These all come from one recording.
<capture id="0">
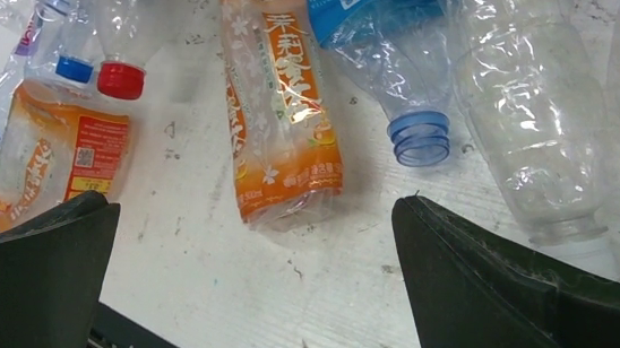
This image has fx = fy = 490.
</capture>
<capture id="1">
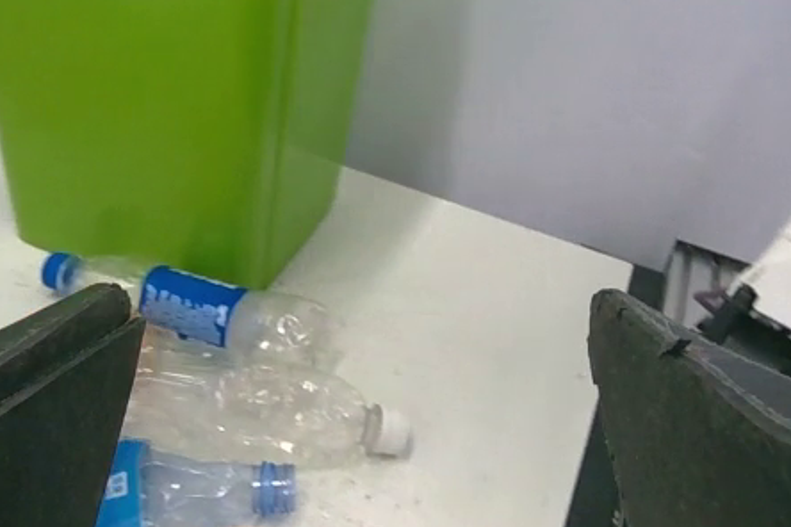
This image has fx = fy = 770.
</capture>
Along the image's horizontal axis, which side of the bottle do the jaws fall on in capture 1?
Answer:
right
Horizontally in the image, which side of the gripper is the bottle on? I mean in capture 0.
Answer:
right
